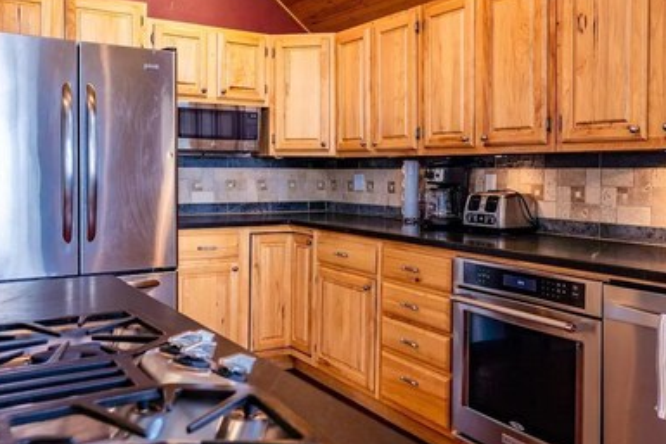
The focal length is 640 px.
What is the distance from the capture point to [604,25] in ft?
7.86

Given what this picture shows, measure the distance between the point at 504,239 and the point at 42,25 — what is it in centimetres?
262

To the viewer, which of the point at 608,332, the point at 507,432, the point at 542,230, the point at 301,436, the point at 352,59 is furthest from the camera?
the point at 352,59

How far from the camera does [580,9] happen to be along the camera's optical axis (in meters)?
2.48

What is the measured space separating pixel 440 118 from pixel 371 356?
4.23 ft

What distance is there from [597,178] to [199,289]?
2250 millimetres

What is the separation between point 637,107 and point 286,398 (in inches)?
79.4

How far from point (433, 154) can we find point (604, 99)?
3.48 ft

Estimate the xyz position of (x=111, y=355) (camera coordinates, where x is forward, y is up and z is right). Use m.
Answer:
(0.96, -0.19, -0.32)

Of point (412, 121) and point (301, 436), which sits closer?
point (301, 436)

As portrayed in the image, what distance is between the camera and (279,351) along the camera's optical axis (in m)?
4.05

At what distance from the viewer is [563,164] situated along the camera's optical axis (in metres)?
2.96

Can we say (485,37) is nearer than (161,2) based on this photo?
Yes

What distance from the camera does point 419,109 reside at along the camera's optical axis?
11.0 feet

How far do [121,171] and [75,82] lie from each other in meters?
0.45

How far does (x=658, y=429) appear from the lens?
6.43ft

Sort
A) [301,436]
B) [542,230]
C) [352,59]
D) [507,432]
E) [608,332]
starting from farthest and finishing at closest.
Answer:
[352,59] > [542,230] > [507,432] > [608,332] > [301,436]

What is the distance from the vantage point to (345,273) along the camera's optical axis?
3.55 meters

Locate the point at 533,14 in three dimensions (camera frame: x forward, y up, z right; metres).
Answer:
(2.67, 0.90, 0.87)

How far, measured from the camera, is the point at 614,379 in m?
2.09

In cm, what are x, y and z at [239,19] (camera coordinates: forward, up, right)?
(438, 141, -65)

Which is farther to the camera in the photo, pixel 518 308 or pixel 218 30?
pixel 218 30

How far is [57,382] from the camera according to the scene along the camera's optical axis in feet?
2.78
